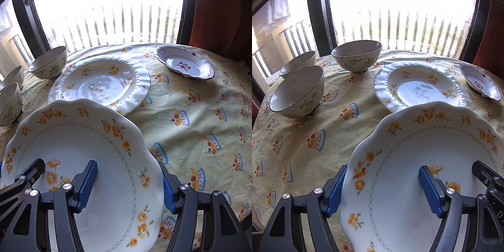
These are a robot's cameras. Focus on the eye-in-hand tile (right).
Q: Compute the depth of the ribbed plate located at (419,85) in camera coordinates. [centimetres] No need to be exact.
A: 25 cm
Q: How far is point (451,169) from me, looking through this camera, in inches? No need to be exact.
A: 5 in
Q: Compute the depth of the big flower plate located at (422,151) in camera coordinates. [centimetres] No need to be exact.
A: 13 cm
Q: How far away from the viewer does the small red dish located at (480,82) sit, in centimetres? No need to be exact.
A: 28 cm
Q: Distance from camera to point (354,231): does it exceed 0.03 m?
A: Yes
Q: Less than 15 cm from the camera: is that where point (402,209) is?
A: Yes
